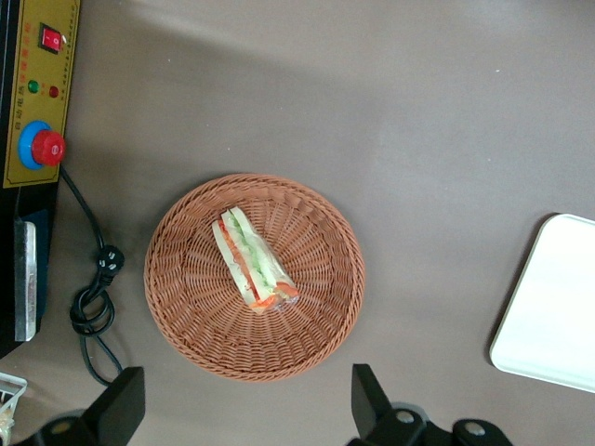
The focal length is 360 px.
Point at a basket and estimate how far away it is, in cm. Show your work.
Pixel: (186, 306)
Endpoints: (145, 262), (363, 293)
Size in the image = √((363 - 145)² + (293 - 262)²) = 220 px
Real size ≈ 29.5 cm
Distance = focal length · real size / size in the image = 360 · 29.5 / 220 = 48.3 cm
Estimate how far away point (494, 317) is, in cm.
56.5
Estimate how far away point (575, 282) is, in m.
0.559
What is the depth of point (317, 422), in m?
0.585
